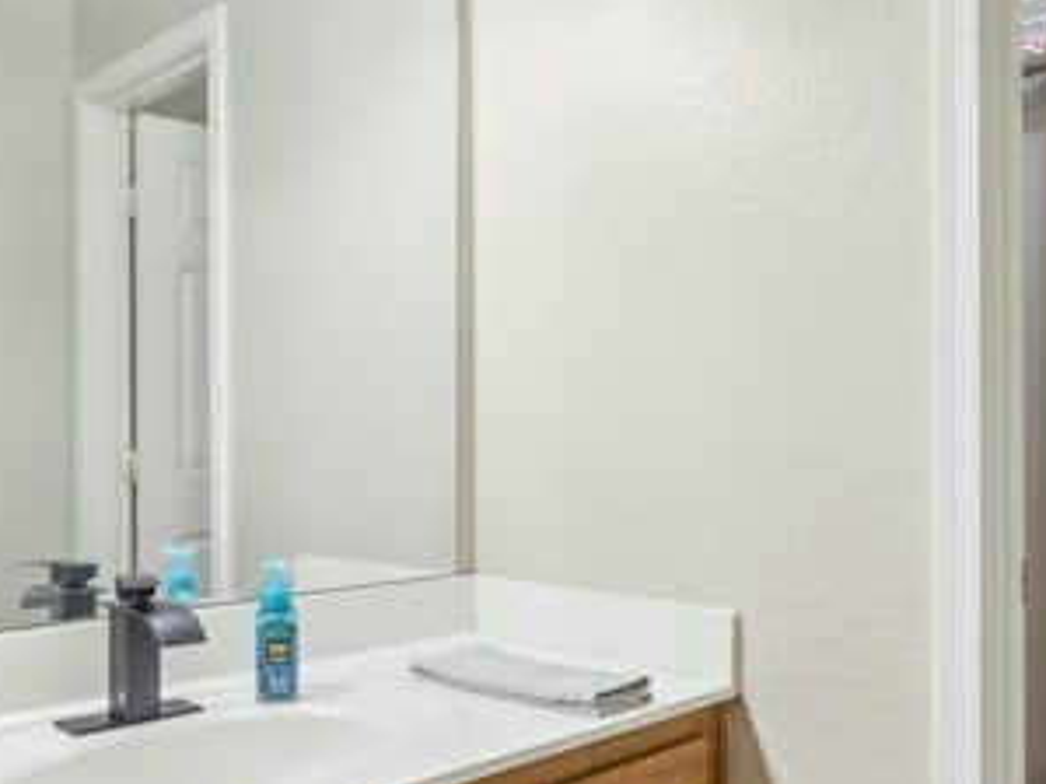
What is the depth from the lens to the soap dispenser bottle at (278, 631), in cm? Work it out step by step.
Edges: (278, 559), (277, 703)
Actual size across the view ~ 18.3 cm
Size in pixels = sqrt((278 - 277)**2 + (703 - 559)**2) = 144 px
Focal length ~ 1080 px
Depth = focal length * actual size / size in pixels = 1080 * 18.3 / 144 = 137.2 cm
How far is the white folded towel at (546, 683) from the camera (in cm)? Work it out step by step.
Edges: (418, 658), (649, 702)
Actual size across the view ~ 30.5 cm
Size in pixels = sqrt((649 - 418)**2 + (702 - 658)**2) = 235 px
Depth = focal length * actual size / size in pixels = 1080 * 30.5 / 235 = 140.2 cm
